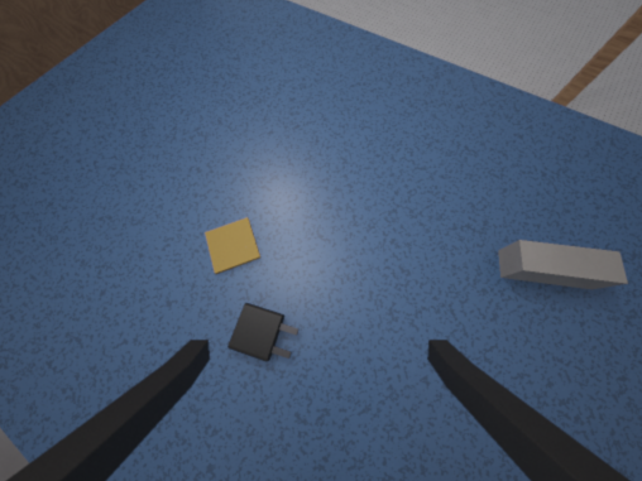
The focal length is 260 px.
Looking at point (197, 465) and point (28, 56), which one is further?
point (28, 56)

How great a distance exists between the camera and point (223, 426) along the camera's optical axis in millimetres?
237

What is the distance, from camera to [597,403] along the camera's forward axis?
9.17 inches

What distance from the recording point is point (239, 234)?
29.6cm

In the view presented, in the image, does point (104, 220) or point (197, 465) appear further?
point (104, 220)

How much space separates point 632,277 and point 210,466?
457 millimetres

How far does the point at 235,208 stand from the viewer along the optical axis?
0.31 m

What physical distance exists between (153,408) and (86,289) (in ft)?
0.94

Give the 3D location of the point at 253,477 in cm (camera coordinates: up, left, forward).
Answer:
(-20.6, 5.9, 22.4)

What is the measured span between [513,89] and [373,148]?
0.23 meters

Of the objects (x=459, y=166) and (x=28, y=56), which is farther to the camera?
(x=28, y=56)

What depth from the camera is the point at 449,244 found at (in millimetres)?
289

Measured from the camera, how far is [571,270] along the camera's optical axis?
240 millimetres

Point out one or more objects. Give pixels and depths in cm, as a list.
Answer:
- block (561,265): 24.2 cm
- charger (259,332): 24.9 cm
- tile (231,245): 29.1 cm

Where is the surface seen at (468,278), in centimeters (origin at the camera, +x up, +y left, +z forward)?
(-4.0, -15.8, 27.5)

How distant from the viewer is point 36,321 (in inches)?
10.87

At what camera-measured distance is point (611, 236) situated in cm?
28.5

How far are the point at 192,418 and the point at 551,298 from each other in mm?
375
